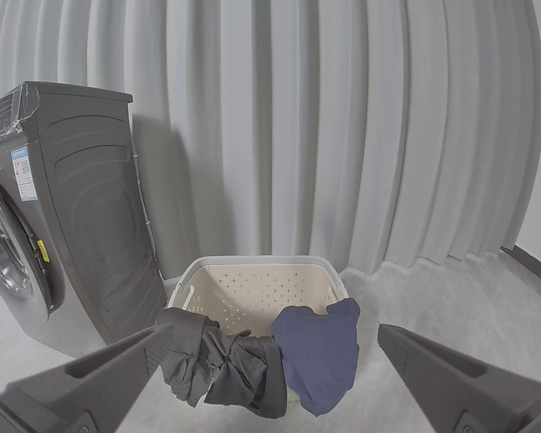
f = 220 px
Give me the range from the camera to the spot at pixel x=167, y=255. Reply in plain English. -> I'd estimate 0.952 m.
Depth to the spot at pixel x=116, y=107, please. Reply in plain English. -> I'd say 0.530 m.
What distance is there between the spot at pixel x=167, y=255 and the spot at pixel x=266, y=162? Reply in plain English. -> Around 0.616 m, point to point.
How much distance separates the camera from the spot at pixel x=178, y=169? Reply in plain English. -> Roughly 0.870 m.
